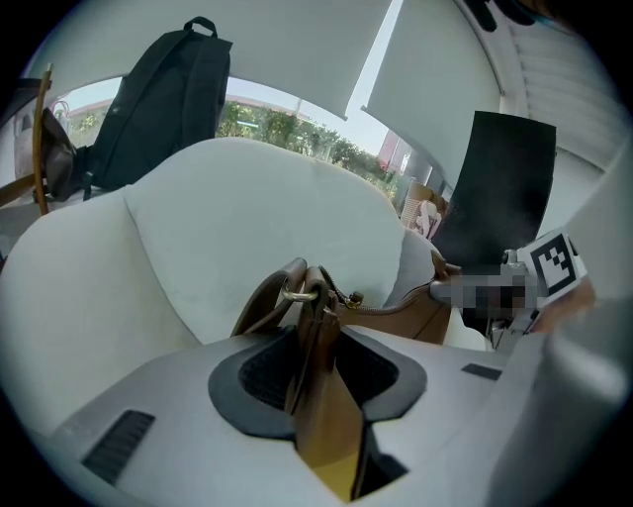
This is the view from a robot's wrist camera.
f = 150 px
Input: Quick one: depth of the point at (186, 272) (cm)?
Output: 11.2 centimetres
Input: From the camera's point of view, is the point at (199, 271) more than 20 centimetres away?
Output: Nope
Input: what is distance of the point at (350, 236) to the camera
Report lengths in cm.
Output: 22.5 centimetres
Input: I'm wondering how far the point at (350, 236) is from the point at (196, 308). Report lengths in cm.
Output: 21.6 centimetres
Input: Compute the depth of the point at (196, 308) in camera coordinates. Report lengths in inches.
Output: 4.6 inches
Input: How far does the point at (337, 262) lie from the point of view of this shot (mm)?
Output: 212 millimetres
